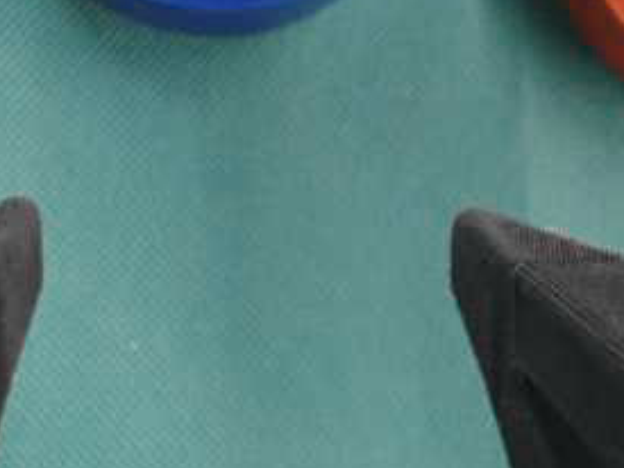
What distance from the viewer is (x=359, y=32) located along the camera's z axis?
0.257 meters

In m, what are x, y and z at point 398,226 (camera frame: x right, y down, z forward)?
(0.015, -0.001, 0.254)

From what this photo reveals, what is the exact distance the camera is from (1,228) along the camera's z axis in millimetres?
153

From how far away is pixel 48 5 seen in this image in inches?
9.90

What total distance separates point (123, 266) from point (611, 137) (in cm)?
8.9

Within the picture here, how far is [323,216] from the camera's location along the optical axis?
252 millimetres

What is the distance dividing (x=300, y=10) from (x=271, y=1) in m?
0.010

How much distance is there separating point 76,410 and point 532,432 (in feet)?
0.408

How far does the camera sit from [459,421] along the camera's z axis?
0.251 meters

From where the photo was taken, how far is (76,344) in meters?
0.244

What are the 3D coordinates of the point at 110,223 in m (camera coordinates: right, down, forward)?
(-0.035, -0.002, 0.248)

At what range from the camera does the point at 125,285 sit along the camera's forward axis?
0.247m

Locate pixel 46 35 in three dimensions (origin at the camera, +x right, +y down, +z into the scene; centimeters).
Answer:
(-4.7, -3.5, 25.1)

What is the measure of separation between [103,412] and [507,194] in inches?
3.14

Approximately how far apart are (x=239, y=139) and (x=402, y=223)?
3.2 centimetres

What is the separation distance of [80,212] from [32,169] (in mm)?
11

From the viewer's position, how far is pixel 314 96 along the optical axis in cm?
25.5

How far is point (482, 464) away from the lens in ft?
0.820
